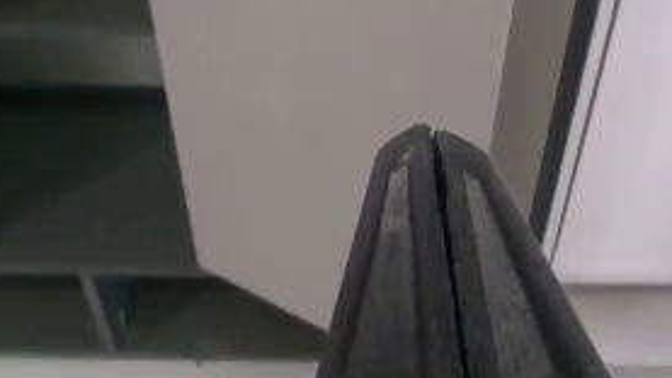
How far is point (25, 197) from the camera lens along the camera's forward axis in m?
0.563

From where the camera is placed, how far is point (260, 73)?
37.5cm

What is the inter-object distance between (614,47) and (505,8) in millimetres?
140

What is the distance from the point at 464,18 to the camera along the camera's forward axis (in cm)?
29.2

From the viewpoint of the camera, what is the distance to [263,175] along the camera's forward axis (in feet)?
1.391

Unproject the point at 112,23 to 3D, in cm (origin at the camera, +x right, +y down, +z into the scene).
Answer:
(-12.9, -9.6, 45.9)

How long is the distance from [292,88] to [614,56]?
0.551 ft

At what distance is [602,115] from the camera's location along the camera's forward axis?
0.426 meters

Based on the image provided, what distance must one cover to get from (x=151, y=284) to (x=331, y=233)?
25.4 centimetres

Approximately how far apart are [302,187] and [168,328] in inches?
9.89

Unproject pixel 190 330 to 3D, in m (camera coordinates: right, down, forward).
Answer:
(-0.112, 0.108, 0.611)

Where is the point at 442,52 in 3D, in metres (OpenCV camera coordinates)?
(0.041, -0.054, 0.308)

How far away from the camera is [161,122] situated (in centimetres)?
62.3

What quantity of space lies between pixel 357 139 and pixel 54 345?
0.352m

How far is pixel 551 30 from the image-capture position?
39.2 centimetres

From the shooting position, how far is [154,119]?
62.8 centimetres

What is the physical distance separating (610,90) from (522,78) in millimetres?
48

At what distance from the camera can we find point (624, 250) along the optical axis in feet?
1.645
